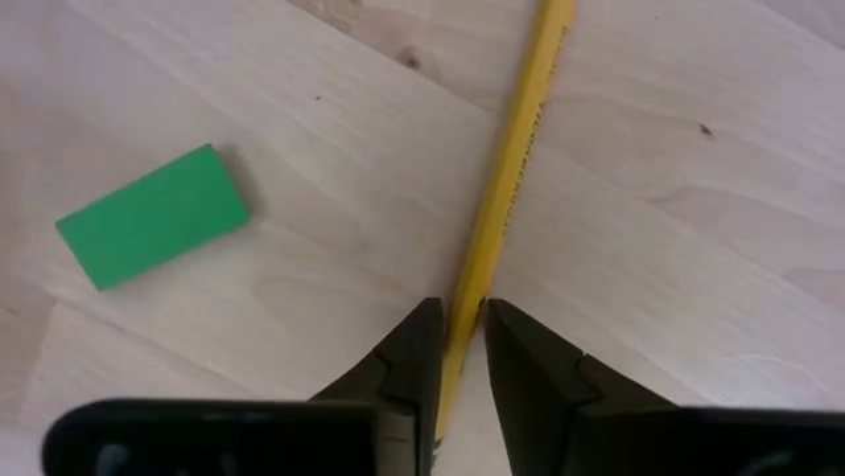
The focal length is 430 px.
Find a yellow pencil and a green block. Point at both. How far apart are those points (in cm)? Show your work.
Yellow pencil: pixel (494, 224), depth ≈ 9.8 cm
Green block: pixel (177, 206), depth ≈ 9.6 cm
Offset in the image plane ≈ 7.2 cm
Depth offset = 9.8 - 9.6 = 0.2 cm
Straight-line distance = √(offset in the image plane² + depth offset²) = √(7.2² + 0.2²) = 7.2 cm
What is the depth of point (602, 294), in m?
0.103
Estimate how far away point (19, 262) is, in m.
0.104
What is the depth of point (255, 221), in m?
0.101
